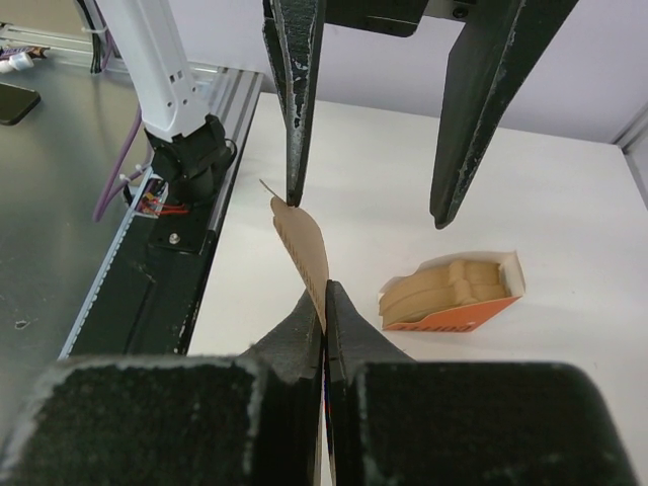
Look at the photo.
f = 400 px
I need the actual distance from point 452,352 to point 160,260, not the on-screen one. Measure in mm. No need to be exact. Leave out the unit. 401
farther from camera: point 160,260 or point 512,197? point 512,197
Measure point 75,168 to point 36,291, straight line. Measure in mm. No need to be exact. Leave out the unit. 206
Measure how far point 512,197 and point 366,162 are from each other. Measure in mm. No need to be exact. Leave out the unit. 254
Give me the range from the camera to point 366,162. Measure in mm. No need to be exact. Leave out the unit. 669
